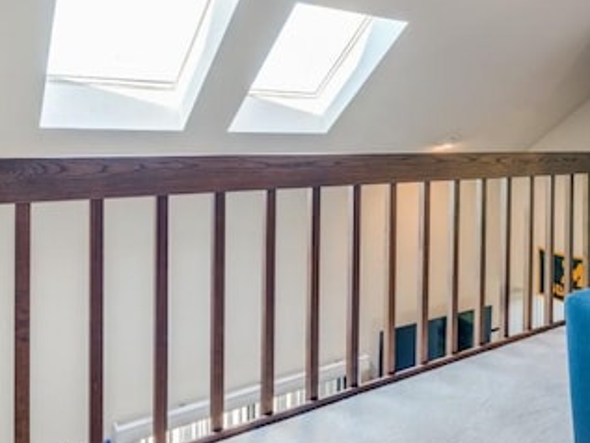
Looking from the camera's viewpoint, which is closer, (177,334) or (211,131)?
(211,131)

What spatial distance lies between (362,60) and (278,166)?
5.01ft

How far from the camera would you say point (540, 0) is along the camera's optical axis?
312 centimetres

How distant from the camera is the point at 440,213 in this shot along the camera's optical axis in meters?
5.22

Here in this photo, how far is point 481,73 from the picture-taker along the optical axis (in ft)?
11.9

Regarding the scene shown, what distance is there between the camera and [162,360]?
81.2 inches

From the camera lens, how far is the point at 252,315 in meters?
4.25

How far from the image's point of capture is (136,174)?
1.90m

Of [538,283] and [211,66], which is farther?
[538,283]

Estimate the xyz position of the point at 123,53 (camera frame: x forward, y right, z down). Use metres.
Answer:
(3.17, -0.85, -0.86)

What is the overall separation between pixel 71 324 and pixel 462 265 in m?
3.17

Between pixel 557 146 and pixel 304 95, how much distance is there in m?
2.52

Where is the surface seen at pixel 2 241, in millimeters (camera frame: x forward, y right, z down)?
(3454, -1457, 72)

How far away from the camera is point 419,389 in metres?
2.43

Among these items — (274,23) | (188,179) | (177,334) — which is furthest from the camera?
(177,334)

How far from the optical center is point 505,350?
2816 millimetres

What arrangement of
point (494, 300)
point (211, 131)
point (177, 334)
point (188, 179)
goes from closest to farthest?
point (188, 179) < point (211, 131) < point (177, 334) < point (494, 300)

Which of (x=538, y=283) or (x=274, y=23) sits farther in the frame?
(x=538, y=283)

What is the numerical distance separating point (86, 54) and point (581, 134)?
373cm

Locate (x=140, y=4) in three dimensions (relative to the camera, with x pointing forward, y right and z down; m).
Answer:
(3.01, -0.74, -1.06)

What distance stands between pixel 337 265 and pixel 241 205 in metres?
1.06

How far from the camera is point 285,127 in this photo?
12.1 feet

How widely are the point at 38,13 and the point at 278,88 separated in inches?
59.1
